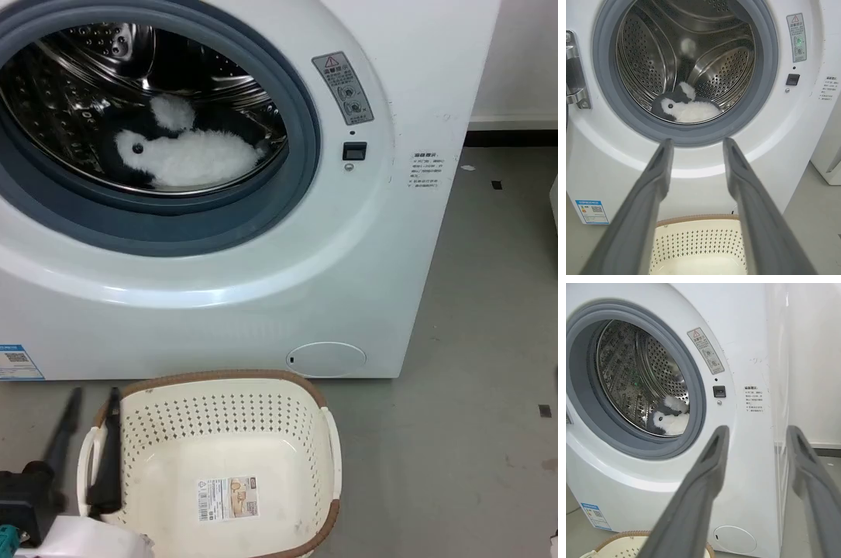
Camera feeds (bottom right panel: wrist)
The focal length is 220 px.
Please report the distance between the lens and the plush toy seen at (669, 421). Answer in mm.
663 mm.
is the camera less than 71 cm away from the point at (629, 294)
Yep.
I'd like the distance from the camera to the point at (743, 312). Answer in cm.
30.9 cm.
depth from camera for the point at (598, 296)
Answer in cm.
42.1 cm.
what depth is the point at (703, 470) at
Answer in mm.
89 mm.
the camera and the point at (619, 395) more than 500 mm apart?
Yep.
